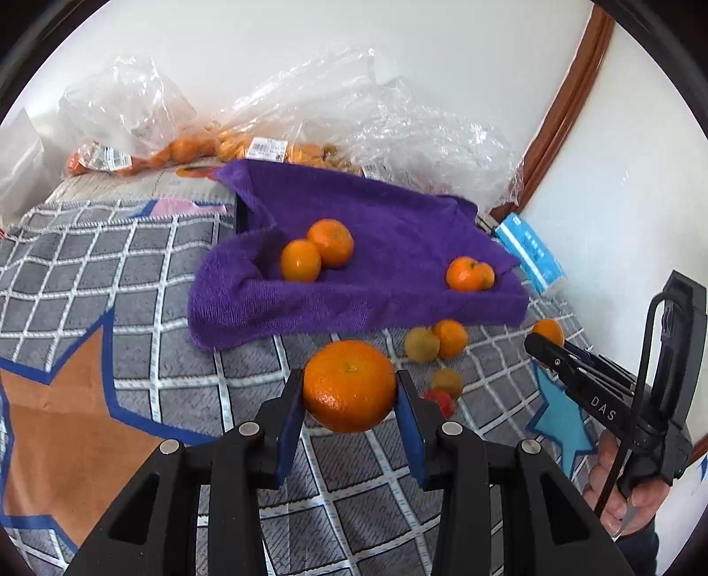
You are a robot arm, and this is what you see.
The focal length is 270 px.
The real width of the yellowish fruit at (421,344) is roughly 2.8 cm.
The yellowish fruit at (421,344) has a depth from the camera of 19.6 cm.
